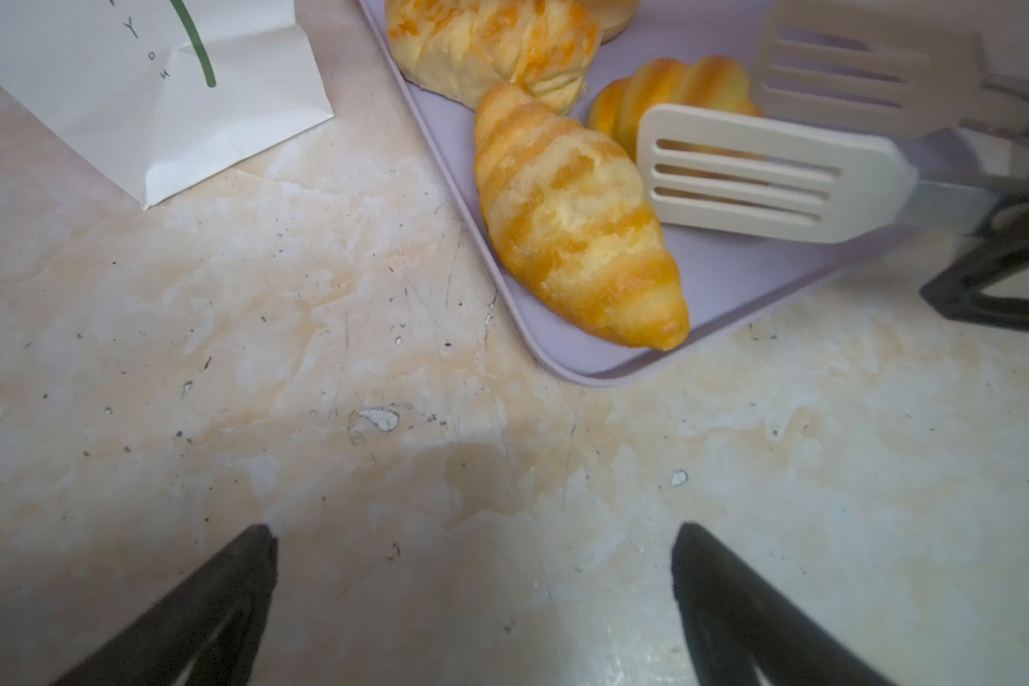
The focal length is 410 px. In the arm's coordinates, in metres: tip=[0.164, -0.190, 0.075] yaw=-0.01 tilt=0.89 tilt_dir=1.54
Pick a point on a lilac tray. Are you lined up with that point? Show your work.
Lilac tray: pixel (741, 273)
Spot straight below the gripper: (462, 537)
Gap right in the picture ~ 0.135 m
Gap up in the picture ~ 0.107 m
Picture right, in the arm's axes = (cos(yaw), sin(yaw)) = (cos(-0.01), sin(-0.01)) = (1.000, -0.010)
Picture up, in the arm's axes = (-sin(yaw), cos(yaw)) = (0.010, 1.000)
Move = gap right * picture right + gap up * picture up = 0.135 * (1.000, -0.010) + 0.107 * (0.010, 1.000) = (0.136, 0.106) m
Goal = tip + move = (0.164, -0.190) + (0.136, 0.106) = (0.300, -0.084) m
Distance to move = sqrt(0.136**2 + 0.106**2) = 0.172 m
Lined up (within 0.02 m)? 0.172 >= 0.02, so no
